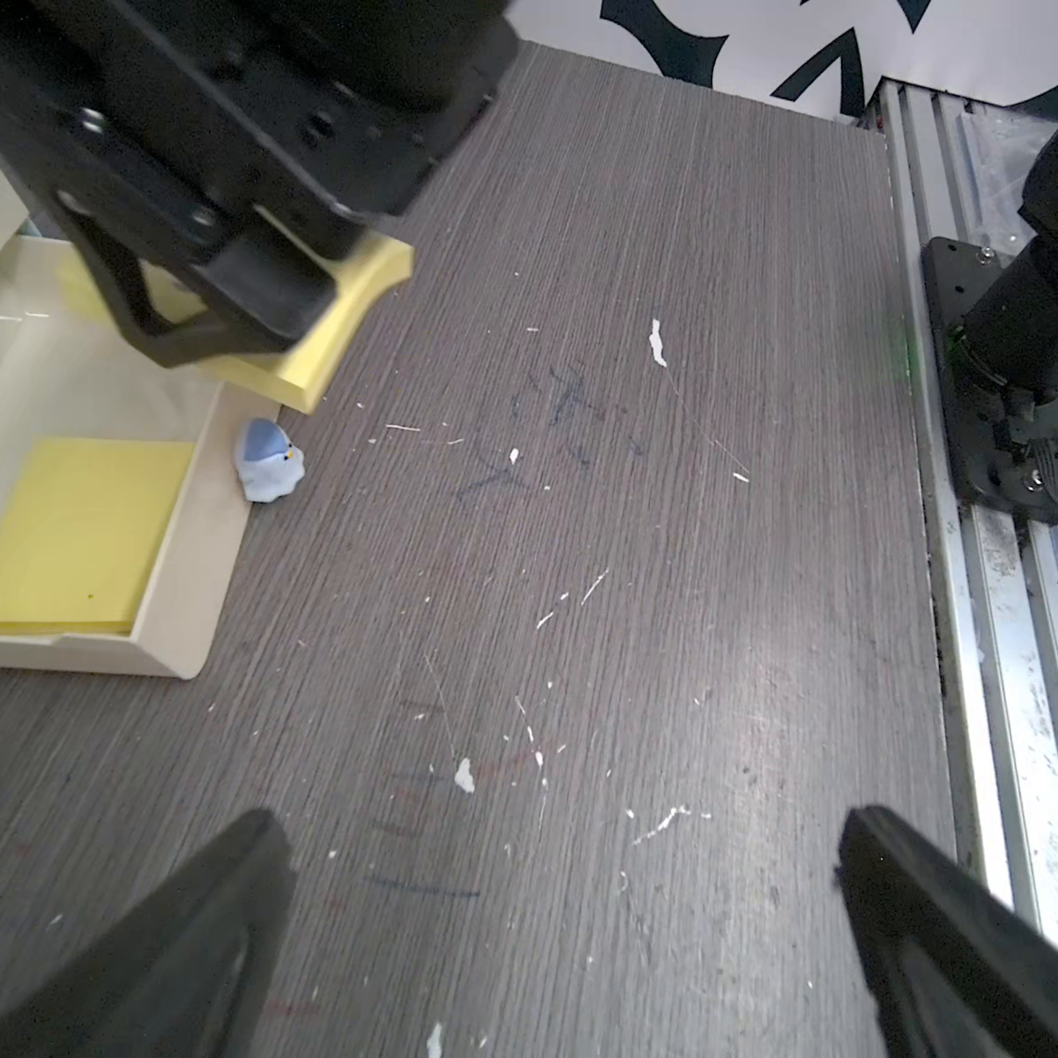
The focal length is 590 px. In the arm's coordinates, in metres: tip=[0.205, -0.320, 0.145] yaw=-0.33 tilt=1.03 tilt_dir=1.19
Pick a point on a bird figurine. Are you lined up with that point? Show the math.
Bird figurine: pixel (265, 457)
Going straight down, the gripper lands at: (516, 879)
Offset right in the picture ≈ -0.108 m
Offset up in the picture ≈ 0.136 m
Picture right, in the arm's axes = (cos(yaw), sin(yaw)) = (cos(-0.33), sin(-0.33)) = (0.946, -0.324)
Picture up, in the arm's axes = (-sin(yaw), cos(yaw)) = (0.324, 0.946)
Move = offset right * picture right + offset up * picture up = -0.108 * (0.946, -0.324) + 0.136 * (0.324, 0.946) = (-0.058, 0.164) m
Goal = tip + move = (0.205, -0.320) + (-0.058, 0.164) = (0.147, -0.156) m
Length of the move = sqrt((-0.058)^2 + 0.164^2) = 0.174 m
Lined up (within 0.02 m)? 0.174 >= 0.02, so no
